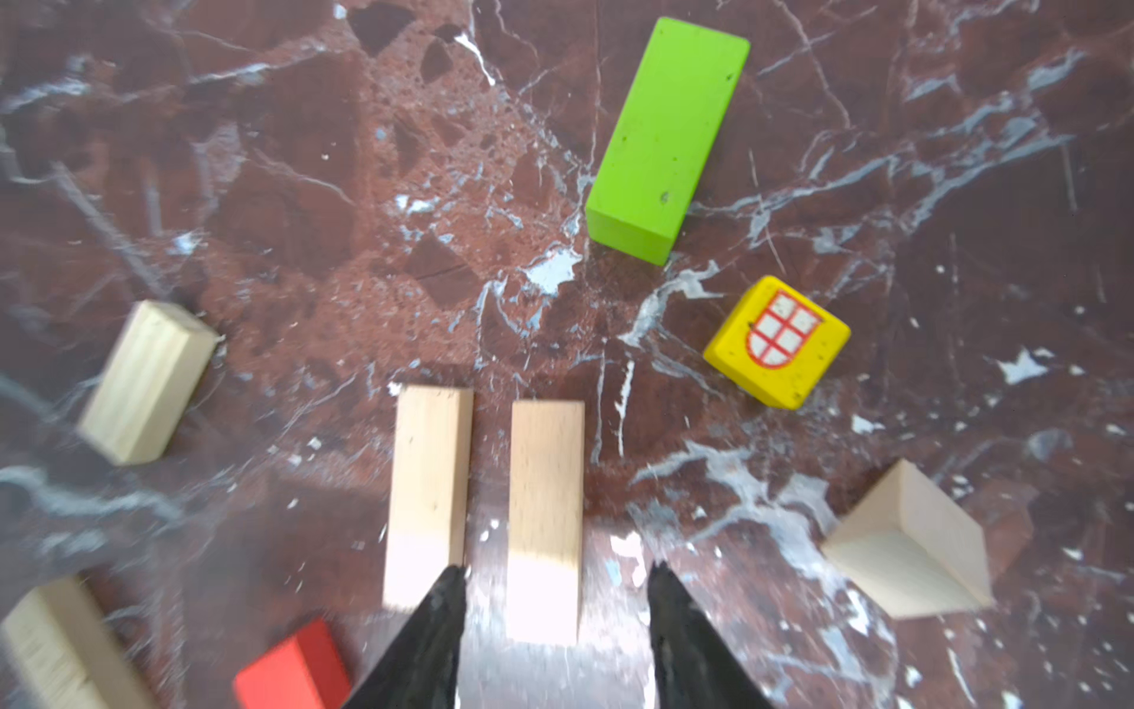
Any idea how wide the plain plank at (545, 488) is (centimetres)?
2.5 centimetres.
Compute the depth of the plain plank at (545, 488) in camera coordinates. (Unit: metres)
0.138 metres.
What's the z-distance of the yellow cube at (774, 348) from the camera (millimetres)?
123 millimetres.
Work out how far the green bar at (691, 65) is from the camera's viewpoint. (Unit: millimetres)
123 millimetres.
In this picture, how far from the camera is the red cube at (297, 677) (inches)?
5.8 inches.
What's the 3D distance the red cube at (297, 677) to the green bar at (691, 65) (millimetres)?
241 millimetres.
